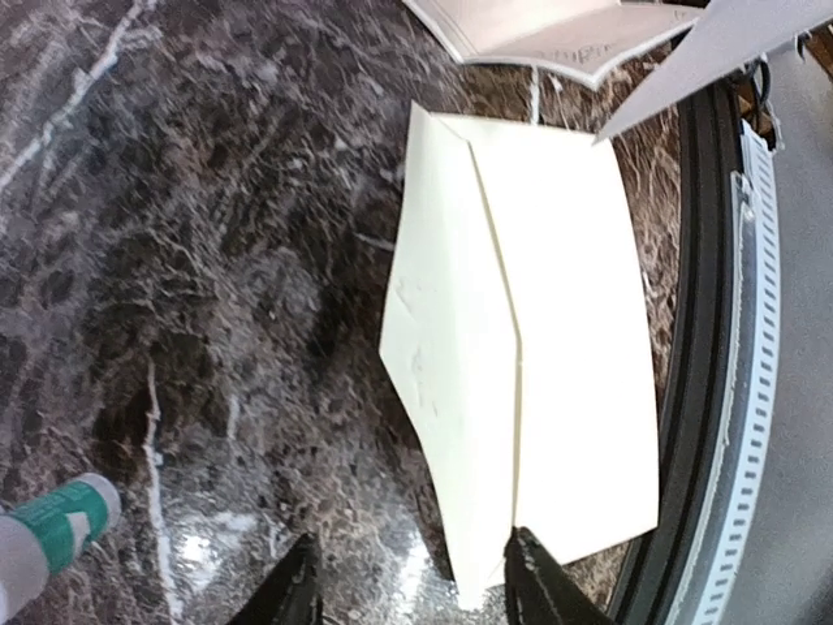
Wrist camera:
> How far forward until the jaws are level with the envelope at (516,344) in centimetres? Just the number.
10.8
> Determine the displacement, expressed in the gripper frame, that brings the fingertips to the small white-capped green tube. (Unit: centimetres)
10.2 left, 0.3 down and 0.9 back
